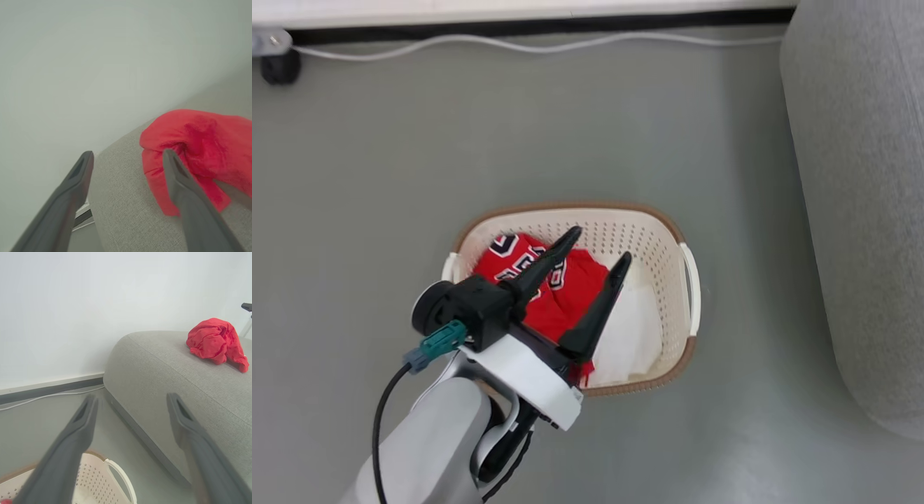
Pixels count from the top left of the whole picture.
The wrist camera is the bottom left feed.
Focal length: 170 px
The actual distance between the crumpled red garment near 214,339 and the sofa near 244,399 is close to 17 centimeters.
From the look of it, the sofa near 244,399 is 37 centimeters from the camera.
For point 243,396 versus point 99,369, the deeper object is point 99,369.
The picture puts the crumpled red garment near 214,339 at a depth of 44 centimeters.
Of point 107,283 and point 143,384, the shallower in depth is point 143,384.
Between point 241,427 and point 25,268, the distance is 64 centimeters.
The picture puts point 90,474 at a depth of 40 centimeters.
